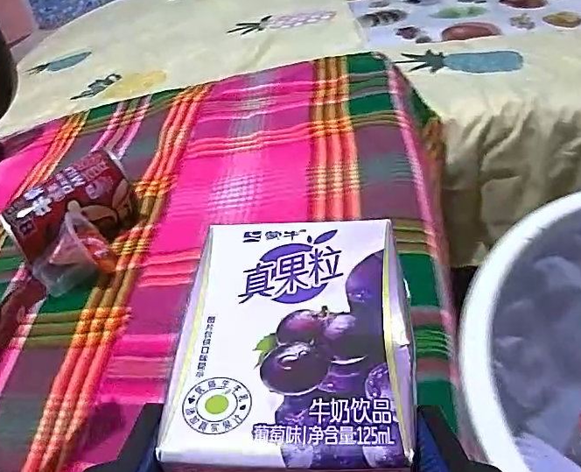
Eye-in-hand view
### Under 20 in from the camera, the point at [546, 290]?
yes

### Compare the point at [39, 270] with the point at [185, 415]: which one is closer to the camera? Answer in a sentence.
The point at [185, 415] is nearer.

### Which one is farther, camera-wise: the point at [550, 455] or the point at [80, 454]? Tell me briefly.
The point at [550, 455], by depth.

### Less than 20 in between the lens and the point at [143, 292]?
yes

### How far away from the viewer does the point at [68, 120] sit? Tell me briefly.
21.2 in, roughly.

